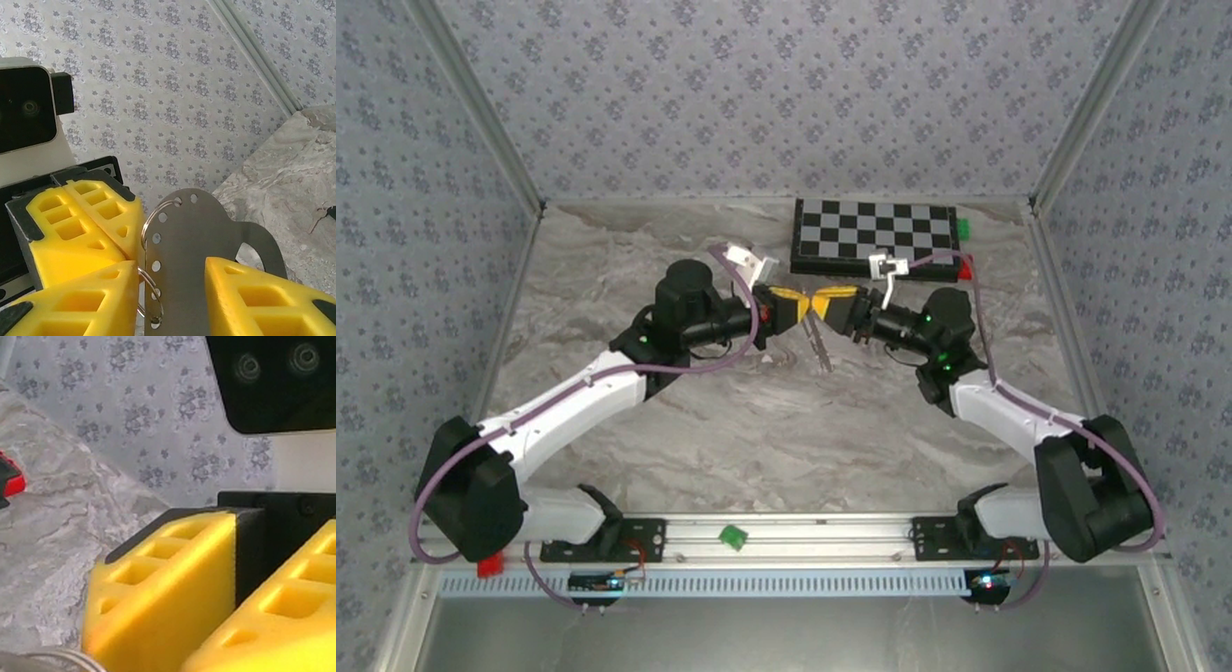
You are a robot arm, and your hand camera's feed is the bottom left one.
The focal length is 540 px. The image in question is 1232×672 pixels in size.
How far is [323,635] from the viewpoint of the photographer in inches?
3.68

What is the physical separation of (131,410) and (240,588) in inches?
24.73

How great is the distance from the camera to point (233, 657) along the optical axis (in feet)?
0.306

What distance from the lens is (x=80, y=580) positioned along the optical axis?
51.3 cm

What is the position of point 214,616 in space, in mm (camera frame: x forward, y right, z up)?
(144, 12, -30)

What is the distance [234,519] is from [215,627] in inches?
1.19

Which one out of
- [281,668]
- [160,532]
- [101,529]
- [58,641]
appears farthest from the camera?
[101,529]

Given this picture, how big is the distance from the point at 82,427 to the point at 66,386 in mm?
62

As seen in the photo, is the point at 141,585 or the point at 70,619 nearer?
the point at 141,585

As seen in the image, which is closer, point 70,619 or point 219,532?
point 219,532

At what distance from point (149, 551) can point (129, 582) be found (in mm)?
12

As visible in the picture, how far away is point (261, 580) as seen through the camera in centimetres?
16.4

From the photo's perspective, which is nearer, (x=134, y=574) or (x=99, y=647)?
(x=99, y=647)

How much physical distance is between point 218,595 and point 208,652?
5.1cm

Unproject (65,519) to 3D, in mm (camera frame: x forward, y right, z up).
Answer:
(573, -109, -17)

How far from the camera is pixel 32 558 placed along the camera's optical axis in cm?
50.7

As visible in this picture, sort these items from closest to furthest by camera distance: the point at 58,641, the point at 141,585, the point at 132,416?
the point at 141,585 → the point at 58,641 → the point at 132,416

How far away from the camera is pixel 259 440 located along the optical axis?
0.694m

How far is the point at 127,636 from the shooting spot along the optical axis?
0.389 feet

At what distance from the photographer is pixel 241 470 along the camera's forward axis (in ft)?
2.354

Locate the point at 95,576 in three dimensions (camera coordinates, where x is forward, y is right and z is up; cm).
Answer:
(13.6, -1.8, -1.8)

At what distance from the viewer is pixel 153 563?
136 millimetres

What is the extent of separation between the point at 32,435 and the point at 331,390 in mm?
566
